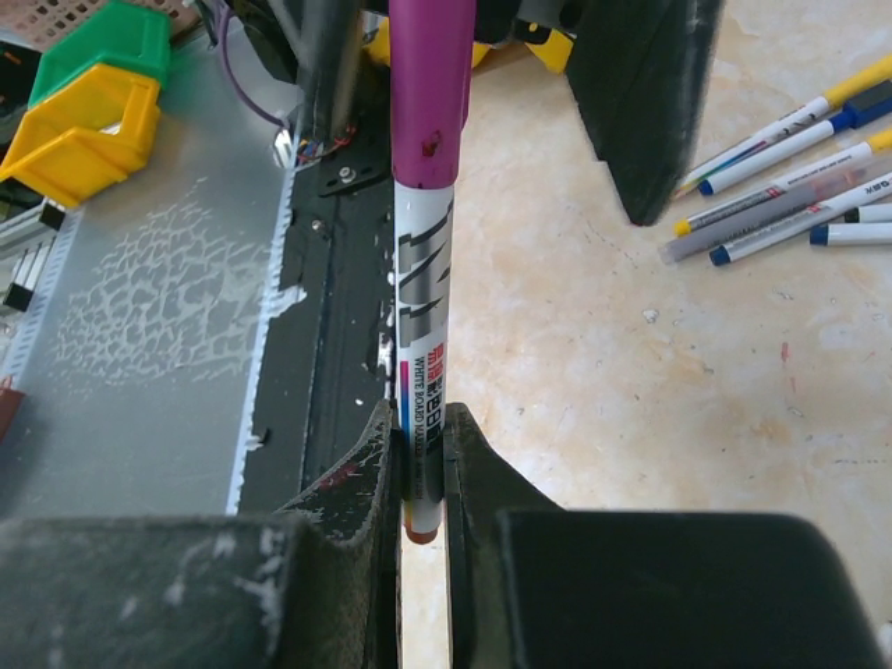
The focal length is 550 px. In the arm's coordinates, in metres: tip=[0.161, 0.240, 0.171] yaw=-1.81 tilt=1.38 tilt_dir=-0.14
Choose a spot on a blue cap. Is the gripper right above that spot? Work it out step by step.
Blue cap: at (818, 236)
Spot straight below the gripper: (568, 511)
Error right in the image ≈ 0.142 m
Error up in the image ≈ 0.121 m
Image right, in the arm's axes = (cos(yaw), sin(yaw)) = (cos(-1.81), sin(-1.81)) = (-0.237, -0.972)
Image up, in the arm's axes = (-sin(yaw), cos(yaw)) = (0.972, -0.237)
Move = error right · image right + error up · image up = 0.142 · (-0.237, -0.972) + 0.121 · (0.972, -0.237) = (0.084, -0.167) m
Goal = tip + move = (0.161, 0.240) + (0.084, -0.167) = (0.245, 0.073) m
Distance to move = √(0.084² + (-0.167)²) = 0.187 m
Lined up (within 0.02 m)? 0.187 ≥ 0.02, so no
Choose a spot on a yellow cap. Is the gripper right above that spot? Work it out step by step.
Yellow cap: at (869, 77)
Spot straight below the gripper: (568, 511)
Error right in the image ≈ 0.190 m
Error up in the image ≈ 0.210 m
Image right, in the arm's axes = (cos(yaw), sin(yaw)) = (cos(-1.81), sin(-1.81)) = (-0.237, -0.972)
Image up, in the arm's axes = (-sin(yaw), cos(yaw)) = (0.972, -0.237)
Move = error right · image right + error up · image up = 0.190 · (-0.237, -0.972) + 0.210 · (0.972, -0.237) = (0.159, -0.234) m
Goal = tip + move = (0.161, 0.240) + (0.159, -0.234) = (0.320, 0.006) m
Distance to move = √(0.159² + (-0.234)²) = 0.283 m
Lined up (within 0.02 m)? 0.283 ≥ 0.02, so no
